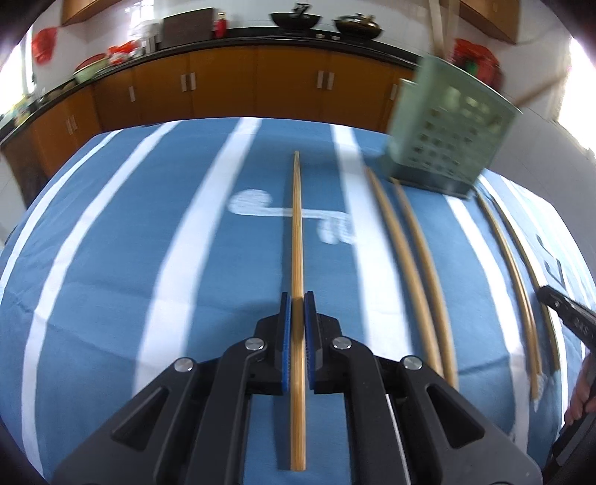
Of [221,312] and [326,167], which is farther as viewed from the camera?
[326,167]

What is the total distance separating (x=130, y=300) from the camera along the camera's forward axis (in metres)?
0.12

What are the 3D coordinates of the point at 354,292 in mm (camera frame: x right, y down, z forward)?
(37, 31, 142)

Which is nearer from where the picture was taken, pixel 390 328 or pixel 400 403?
pixel 400 403

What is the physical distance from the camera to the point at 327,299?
13.8 centimetres

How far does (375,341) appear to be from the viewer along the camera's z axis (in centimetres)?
12.2

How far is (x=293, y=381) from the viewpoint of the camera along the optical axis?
0.329ft

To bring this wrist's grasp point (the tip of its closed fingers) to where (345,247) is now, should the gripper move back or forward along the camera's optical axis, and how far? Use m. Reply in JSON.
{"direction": "forward", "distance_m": 0.035}

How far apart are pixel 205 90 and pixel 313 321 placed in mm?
1399

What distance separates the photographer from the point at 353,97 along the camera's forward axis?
43.64 inches

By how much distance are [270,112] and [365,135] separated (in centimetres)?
109.7

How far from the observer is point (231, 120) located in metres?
0.29

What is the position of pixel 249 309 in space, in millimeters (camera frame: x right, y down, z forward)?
(-28, 39, 129)

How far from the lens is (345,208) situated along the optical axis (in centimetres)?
19.4

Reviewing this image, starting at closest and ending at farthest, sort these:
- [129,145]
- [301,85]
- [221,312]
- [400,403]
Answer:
[400,403], [221,312], [129,145], [301,85]

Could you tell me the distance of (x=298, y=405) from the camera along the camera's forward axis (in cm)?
9.3

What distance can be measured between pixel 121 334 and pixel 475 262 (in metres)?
0.29

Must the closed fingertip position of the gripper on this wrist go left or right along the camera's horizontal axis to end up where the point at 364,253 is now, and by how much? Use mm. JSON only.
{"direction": "right", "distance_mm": 50}

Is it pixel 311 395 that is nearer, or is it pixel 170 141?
pixel 311 395

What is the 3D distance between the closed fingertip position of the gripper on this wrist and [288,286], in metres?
0.01

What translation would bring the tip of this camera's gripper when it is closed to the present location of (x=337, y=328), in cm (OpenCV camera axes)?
(1.6, 0.0, -4.2)

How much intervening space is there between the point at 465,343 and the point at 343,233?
0.423ft

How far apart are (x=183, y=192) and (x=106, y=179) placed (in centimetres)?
13.0

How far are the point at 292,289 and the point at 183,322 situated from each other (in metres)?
0.07

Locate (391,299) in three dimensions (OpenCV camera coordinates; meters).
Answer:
(0.063, 0.037, 0.141)

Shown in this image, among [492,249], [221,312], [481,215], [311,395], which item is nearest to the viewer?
[311,395]

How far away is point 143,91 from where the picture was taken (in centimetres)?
92.4
